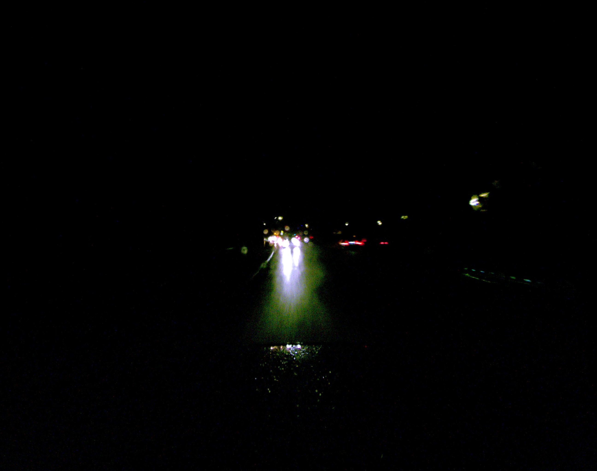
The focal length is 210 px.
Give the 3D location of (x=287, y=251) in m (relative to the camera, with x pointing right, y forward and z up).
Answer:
(-1.29, 22.65, -1.47)

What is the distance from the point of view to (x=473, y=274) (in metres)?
8.15

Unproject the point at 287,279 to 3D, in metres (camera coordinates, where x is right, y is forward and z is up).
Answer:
(-0.47, 8.11, -1.62)

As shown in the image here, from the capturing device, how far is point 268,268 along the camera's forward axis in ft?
36.5

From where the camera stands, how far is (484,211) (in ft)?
121

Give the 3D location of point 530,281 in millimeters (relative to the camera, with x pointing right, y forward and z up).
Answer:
(7464, 6784, -1409)

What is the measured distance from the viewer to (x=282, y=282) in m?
7.75

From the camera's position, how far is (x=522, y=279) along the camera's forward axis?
7110 mm

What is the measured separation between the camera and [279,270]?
10592 mm

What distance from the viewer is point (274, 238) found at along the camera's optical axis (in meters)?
70.0

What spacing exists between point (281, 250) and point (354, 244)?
353 inches

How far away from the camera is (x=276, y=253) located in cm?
2102

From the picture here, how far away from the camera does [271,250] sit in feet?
72.2

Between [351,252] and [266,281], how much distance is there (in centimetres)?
1366
